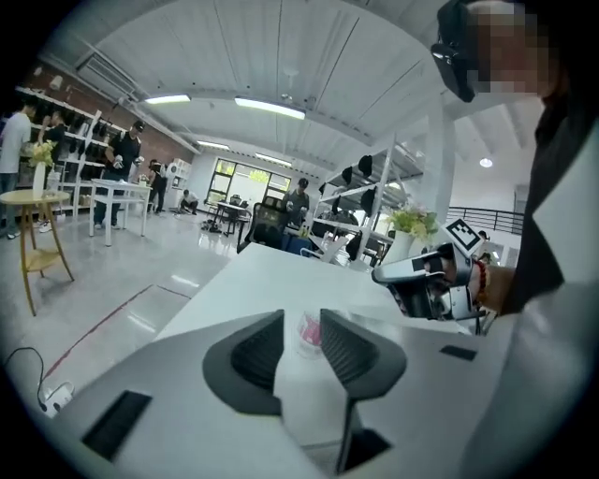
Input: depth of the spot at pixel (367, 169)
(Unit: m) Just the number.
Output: 1.35
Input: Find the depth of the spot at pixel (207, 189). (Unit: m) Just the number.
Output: 4.12
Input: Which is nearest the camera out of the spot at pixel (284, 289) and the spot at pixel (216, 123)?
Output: spot at pixel (284, 289)
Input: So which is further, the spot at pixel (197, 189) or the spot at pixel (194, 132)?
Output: spot at pixel (197, 189)
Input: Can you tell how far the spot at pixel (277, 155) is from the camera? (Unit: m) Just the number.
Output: 3.98
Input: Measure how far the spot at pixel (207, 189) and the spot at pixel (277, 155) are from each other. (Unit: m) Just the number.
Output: 2.60
